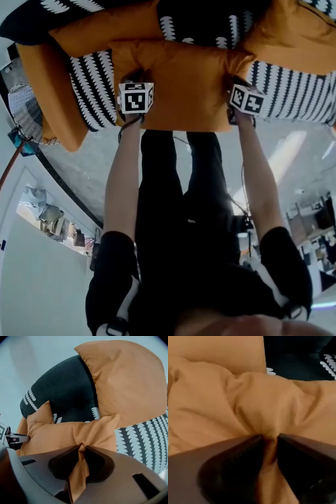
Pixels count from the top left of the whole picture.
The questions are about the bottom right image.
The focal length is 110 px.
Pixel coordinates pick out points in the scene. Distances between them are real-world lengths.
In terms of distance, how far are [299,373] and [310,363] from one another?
0.275ft

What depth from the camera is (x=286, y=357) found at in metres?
0.31

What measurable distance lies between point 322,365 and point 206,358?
0.40 meters

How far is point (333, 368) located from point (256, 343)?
365mm

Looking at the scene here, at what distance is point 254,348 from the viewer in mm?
177

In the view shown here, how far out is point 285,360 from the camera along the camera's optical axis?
305 mm

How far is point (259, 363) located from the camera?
198mm

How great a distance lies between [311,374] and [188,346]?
347 mm

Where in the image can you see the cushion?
(289, 403)

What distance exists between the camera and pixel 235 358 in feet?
0.58

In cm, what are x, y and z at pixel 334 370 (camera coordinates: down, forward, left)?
(-17.5, 33.5, -32.7)

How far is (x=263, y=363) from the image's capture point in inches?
8.06

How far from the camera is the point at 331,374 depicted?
1.047 feet

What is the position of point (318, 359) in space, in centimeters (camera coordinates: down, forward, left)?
(-22.1, 33.6, -26.2)

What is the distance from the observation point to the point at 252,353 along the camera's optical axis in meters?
0.18

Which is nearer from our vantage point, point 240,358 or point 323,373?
point 240,358
